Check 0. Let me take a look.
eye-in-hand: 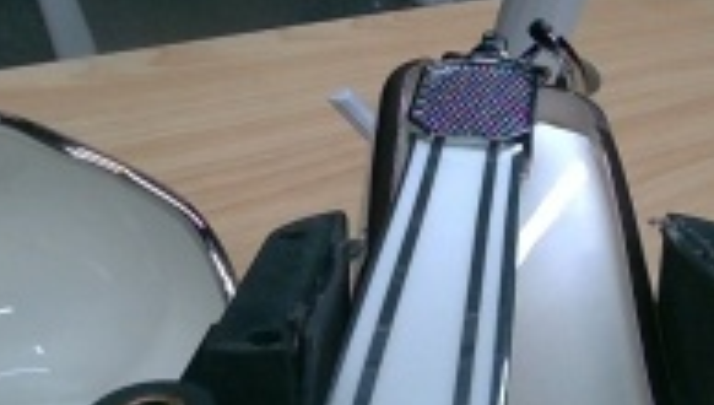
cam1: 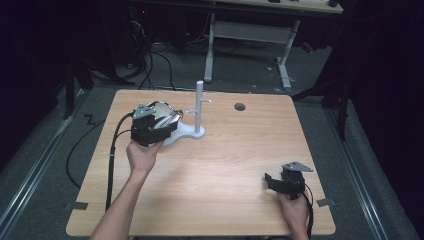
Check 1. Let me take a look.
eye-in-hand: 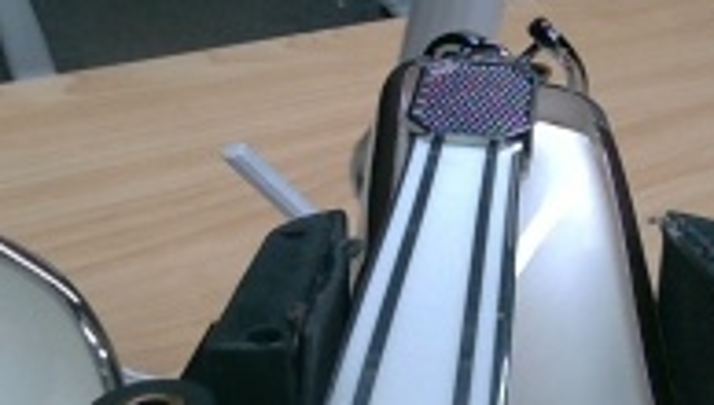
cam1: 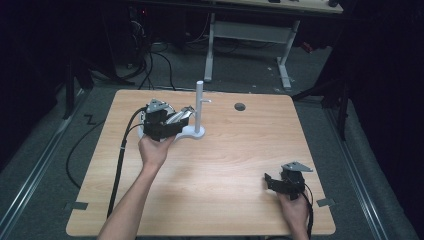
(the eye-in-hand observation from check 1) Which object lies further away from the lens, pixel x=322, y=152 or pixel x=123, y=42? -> pixel x=123, y=42
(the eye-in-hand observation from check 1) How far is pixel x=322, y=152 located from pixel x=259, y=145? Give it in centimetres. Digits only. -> 3.0
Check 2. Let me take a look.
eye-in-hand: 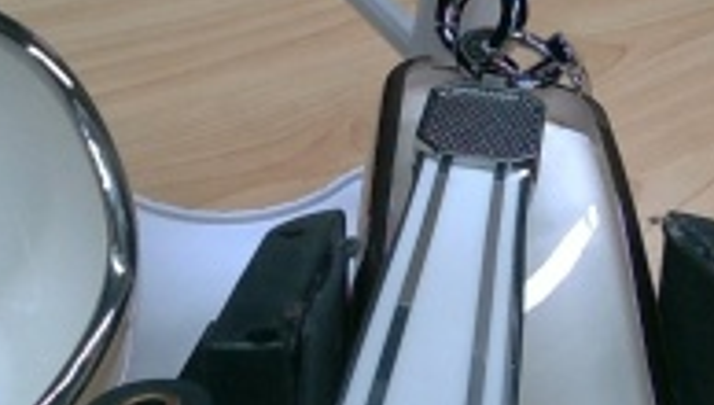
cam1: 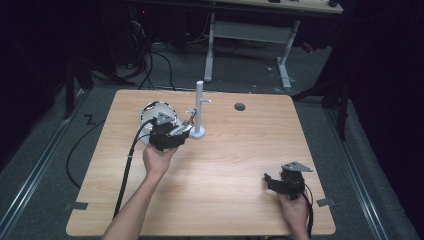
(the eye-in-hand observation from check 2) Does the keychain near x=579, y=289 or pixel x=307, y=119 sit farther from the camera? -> pixel x=307, y=119
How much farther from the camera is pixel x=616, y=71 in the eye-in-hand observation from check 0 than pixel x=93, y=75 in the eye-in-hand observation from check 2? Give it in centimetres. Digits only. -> 18.9
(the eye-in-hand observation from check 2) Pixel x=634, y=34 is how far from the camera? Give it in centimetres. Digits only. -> 33.4
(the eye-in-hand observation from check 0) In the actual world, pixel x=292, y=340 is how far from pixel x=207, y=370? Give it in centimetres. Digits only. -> 0.8
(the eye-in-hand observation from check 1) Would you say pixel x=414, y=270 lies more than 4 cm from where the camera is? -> yes
